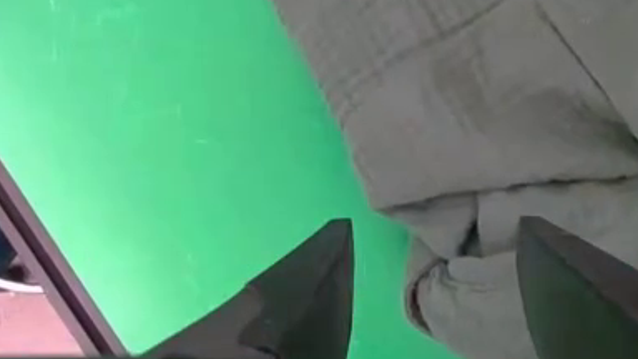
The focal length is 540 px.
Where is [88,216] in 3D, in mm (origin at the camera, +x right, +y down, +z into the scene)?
(-108, 17, 275)

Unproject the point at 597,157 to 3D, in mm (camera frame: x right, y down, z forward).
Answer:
(93, -7, 171)

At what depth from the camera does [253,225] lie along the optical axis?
10.21 inches

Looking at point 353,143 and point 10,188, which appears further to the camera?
point 10,188

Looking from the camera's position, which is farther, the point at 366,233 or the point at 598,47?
the point at 366,233

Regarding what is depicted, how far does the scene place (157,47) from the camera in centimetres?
25.5

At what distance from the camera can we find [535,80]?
0.177 meters

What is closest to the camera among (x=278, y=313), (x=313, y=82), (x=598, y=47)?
(x=278, y=313)

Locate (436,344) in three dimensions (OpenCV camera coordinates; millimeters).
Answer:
(55, 77, 252)

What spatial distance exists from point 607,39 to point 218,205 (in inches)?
7.06

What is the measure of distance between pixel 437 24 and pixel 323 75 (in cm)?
4.7

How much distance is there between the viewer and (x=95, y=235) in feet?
0.906

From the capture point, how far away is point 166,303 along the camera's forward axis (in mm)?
275

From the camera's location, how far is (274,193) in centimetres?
25.5

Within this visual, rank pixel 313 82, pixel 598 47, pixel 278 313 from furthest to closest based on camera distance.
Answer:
pixel 313 82
pixel 598 47
pixel 278 313

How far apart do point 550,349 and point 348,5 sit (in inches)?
5.81

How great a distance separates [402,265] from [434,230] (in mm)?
57

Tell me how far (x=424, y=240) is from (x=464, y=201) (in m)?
0.024

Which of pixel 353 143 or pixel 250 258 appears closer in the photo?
pixel 353 143

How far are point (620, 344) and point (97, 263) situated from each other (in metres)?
0.256

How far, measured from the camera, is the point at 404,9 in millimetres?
193

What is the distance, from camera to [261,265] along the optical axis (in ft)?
0.859

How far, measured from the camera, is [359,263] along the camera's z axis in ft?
0.829
